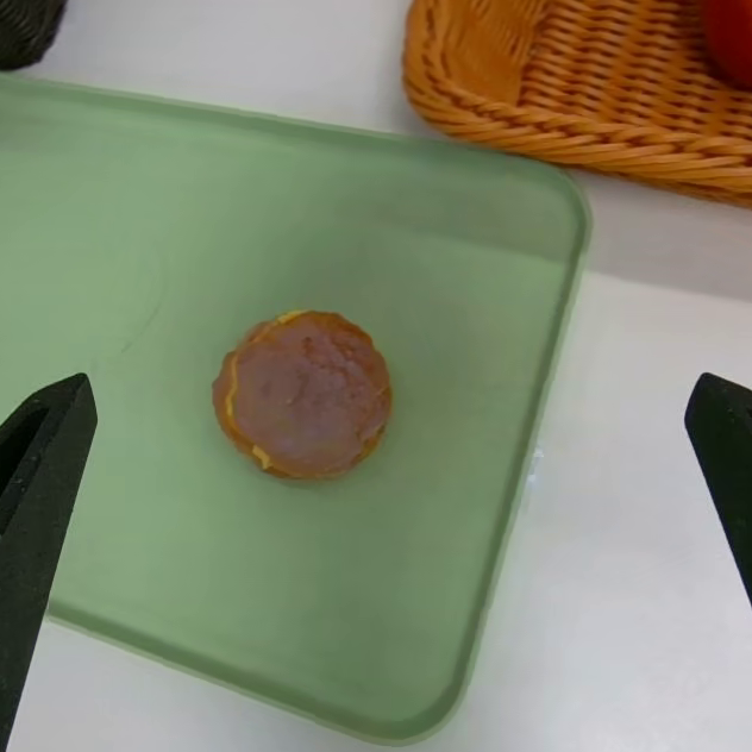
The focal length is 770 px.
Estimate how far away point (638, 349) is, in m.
0.34
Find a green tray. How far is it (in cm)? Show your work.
Pixel: (106, 224)
Opposite edges: (103, 635), (252, 116)
Size in pixels = sqrt((252 - 103)^2 + (635 - 116)^2) = 540 px
Physical size ≈ 27.4 cm
Distance = focal length * physical size / size in pixels = 770 * 27.4 / 540 = 39.1 cm
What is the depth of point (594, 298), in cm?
35.2
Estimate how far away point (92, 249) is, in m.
0.41
